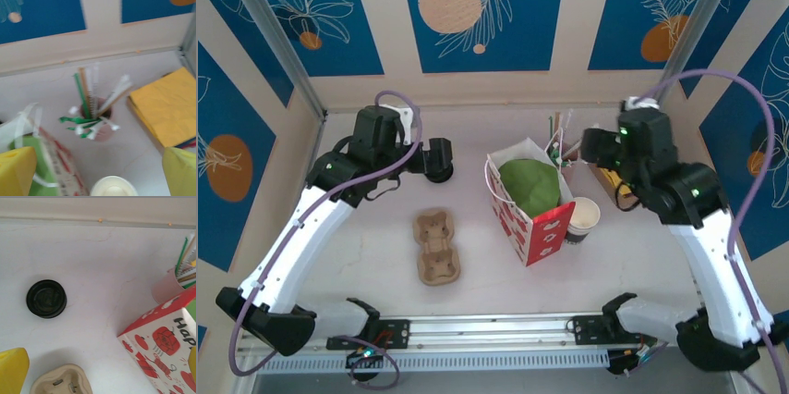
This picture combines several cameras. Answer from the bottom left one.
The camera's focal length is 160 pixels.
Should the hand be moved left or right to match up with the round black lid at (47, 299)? left
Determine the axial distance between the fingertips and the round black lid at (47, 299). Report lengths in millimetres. 273
